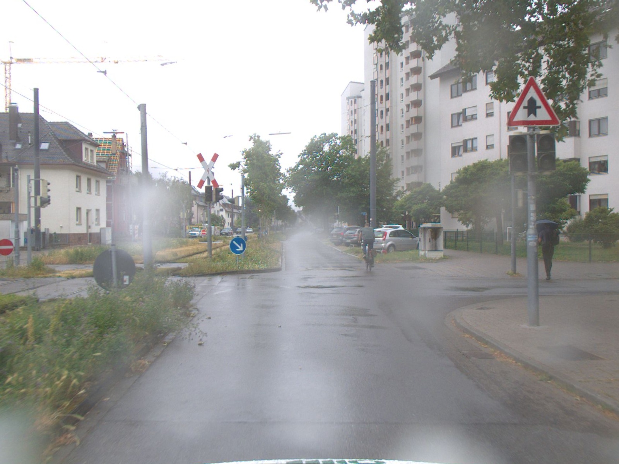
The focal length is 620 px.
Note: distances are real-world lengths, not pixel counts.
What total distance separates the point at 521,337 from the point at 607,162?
141ft

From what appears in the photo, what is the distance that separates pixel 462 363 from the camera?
7375 millimetres

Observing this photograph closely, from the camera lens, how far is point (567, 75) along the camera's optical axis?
11.4m

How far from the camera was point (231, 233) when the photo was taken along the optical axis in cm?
2194

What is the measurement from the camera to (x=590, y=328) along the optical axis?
9232 millimetres

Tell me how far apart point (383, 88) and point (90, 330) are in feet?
20.3

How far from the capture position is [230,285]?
22.4m

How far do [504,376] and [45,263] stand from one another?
20.6 meters

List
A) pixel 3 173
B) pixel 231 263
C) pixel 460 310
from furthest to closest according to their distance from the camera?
pixel 3 173, pixel 231 263, pixel 460 310

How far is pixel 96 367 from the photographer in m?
5.80

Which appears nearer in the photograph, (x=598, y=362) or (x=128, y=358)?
(x=128, y=358)

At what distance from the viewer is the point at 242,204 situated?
878 inches

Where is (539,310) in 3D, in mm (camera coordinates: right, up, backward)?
(4092, -1331, -11144)

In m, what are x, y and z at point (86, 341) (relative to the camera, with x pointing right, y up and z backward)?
(-1.98, -0.93, -5.53)

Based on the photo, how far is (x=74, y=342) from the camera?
19.5ft

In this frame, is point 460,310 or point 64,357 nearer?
point 64,357

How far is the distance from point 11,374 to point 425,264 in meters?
22.2

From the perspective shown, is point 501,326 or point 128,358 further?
point 501,326

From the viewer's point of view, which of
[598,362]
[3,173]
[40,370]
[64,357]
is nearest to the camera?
[40,370]

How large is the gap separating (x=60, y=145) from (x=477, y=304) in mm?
49828

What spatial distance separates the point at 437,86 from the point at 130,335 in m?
6.02

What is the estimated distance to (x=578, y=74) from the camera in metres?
11.0

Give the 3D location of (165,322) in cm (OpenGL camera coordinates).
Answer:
(-208, -125, -901)
